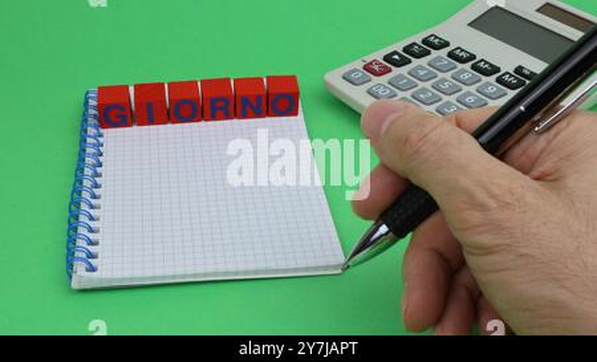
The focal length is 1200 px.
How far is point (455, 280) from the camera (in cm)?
48.6
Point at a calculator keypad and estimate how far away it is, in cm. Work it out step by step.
Pixel: (438, 77)
Edge pixels: (345, 72), (531, 78)
Apparent span = sqrt((531 - 345)^2 + (78 - 72)^2) = 186 px
Actual span: about 9.0 cm
Distance from the camera = focal length * actual span / apparent span = 1200 * 9.0 / 186 = 58.1 cm
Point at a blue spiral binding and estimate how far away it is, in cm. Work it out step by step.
Pixel: (85, 192)
Edge pixels: (69, 279), (93, 90)
Apparent span = sqrt((93 - 69)^2 + (279 - 90)^2) = 191 px
Actual span: about 8.1 cm
Distance from the camera = focal length * actual span / apparent span = 1200 * 8.1 / 191 = 50.9 cm
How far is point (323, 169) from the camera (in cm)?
54.0
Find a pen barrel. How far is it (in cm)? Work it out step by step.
Pixel: (409, 211)
Edge pixels: (390, 228), (429, 194)
Apparent span = sqrt((429 - 390)^2 + (228 - 194)^2) = 52 px
Actual span: about 2.0 cm
Distance from the camera = focal length * actual span / apparent span = 1200 * 2.0 / 52 = 46.2 cm
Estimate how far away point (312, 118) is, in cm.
57.8
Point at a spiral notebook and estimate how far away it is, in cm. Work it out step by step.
Pixel: (189, 207)
Edge pixels: (72, 194), (332, 223)
Apparent span = sqrt((332 - 72)^2 + (223 - 194)^2) = 262 px
Actual span: about 11.1 cm
Distance from the camera = focal length * actual span / apparent span = 1200 * 11.1 / 262 = 50.8 cm
